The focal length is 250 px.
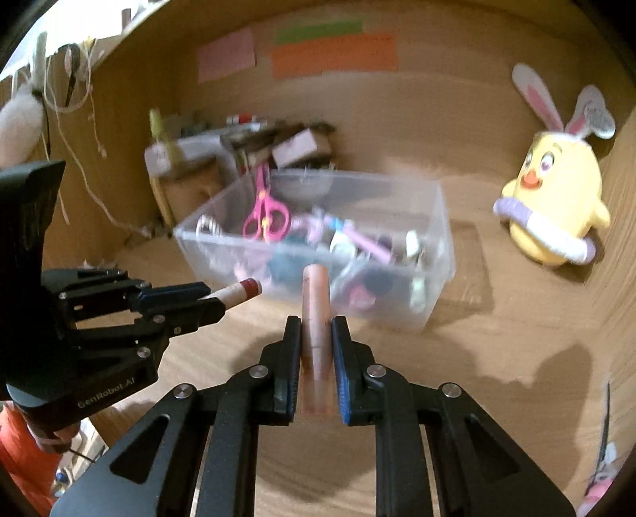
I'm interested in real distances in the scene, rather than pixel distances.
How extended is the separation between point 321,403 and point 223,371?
0.398 ft

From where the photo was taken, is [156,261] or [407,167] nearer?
[156,261]

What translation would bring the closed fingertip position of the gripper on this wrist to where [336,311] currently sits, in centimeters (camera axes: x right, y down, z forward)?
(2.0, 0.7, 8.9)

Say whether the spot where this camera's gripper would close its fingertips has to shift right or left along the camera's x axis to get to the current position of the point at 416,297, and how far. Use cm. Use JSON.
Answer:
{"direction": "right", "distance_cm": 7.5}

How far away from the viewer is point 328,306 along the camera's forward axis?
12.8cm

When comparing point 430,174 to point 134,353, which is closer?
point 134,353

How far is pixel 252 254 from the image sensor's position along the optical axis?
0.20 m

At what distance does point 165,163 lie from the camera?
318 mm

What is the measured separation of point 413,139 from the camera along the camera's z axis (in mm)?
325

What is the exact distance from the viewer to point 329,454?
0.13 meters

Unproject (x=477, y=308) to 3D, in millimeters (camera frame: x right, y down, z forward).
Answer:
(162, 45, 201)

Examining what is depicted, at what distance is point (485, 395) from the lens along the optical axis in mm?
136

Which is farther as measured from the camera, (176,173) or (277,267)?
(176,173)

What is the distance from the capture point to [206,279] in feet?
0.89

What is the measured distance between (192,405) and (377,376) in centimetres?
6.2

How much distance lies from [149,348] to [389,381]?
0.348 feet

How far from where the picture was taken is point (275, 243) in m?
0.19

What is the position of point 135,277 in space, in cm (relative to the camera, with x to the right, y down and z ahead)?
(-27.1, 2.2, 30.2)

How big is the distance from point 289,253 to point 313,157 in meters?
0.23

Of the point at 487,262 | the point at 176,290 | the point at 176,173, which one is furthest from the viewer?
the point at 176,173

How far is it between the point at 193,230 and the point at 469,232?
1.164ft

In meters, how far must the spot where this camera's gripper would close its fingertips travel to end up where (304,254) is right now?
0.07

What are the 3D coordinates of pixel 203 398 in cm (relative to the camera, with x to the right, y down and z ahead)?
(-3.8, 4.6, 6.9)

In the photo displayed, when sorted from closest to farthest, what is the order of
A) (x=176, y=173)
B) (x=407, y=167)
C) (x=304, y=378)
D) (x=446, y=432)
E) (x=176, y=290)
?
(x=446, y=432) → (x=304, y=378) → (x=176, y=290) → (x=176, y=173) → (x=407, y=167)

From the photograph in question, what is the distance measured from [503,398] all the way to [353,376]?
0.16m

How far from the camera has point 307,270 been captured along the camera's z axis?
0.467 ft

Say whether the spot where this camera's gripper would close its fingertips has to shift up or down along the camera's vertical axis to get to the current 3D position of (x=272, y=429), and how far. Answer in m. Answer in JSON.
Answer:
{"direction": "down", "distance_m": 0.083}
